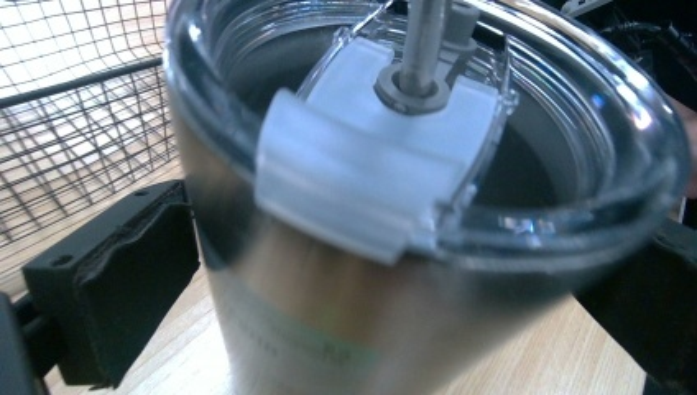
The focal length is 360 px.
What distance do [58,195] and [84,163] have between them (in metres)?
0.03

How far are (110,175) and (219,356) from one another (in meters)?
0.15

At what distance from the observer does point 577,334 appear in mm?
218

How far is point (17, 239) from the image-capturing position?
0.20m

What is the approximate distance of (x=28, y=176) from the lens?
225mm

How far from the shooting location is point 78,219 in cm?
21.5

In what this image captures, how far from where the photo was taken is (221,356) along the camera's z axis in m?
0.18

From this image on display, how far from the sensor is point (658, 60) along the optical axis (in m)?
0.24

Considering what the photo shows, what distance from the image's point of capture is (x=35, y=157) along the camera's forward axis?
0.789ft

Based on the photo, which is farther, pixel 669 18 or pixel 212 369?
pixel 669 18

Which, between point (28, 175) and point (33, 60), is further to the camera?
point (33, 60)

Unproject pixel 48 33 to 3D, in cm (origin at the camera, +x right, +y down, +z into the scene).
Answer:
(-29.2, -15.9, 34.5)

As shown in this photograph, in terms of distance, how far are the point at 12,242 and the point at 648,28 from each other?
1.358 ft

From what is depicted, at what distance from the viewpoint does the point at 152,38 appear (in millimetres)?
364

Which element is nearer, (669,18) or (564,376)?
(564,376)

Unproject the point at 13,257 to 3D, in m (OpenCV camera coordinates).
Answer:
(-0.184, 0.033, 0.194)

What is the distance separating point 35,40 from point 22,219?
0.744 feet
